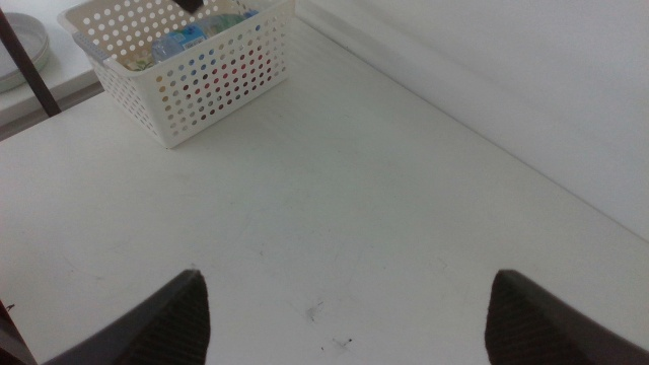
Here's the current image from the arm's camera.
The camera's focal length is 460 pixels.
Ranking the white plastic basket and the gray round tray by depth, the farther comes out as the gray round tray.
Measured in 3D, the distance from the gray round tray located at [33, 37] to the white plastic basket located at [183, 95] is 0.362m.
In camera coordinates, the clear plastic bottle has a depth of 0.687m.
